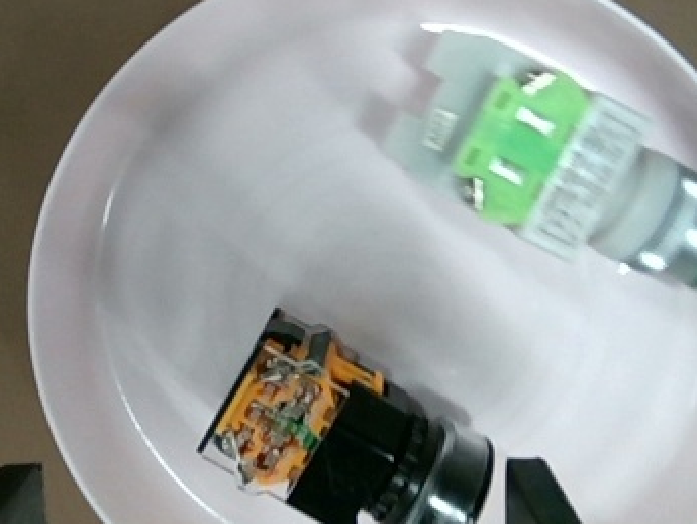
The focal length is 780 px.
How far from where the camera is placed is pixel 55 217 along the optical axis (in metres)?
0.189

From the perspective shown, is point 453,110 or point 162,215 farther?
point 162,215

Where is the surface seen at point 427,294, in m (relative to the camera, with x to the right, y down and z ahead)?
(0.021, 0.008, 0.209)

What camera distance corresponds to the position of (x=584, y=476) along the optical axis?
0.721 ft

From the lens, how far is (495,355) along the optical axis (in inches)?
8.39

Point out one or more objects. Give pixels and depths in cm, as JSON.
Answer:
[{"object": "orange switch", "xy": [340, 438], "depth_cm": 19.0}, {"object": "small white round plate", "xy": [108, 310], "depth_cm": 20.8}]

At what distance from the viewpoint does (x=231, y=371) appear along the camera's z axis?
0.216 metres

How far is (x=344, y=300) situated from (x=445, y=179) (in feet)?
0.159

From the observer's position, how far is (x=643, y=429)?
0.215 meters

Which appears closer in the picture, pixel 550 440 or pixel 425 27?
pixel 425 27

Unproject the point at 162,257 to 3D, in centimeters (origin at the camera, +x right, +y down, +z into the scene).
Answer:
(-4.9, -0.1, 20.6)

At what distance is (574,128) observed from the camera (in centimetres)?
16.8

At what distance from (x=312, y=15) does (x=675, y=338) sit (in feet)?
0.409

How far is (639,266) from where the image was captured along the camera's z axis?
18.2cm

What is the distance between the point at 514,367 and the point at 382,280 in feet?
0.139

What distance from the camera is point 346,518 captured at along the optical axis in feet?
0.635

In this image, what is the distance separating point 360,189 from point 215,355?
60mm

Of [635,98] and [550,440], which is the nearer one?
[635,98]
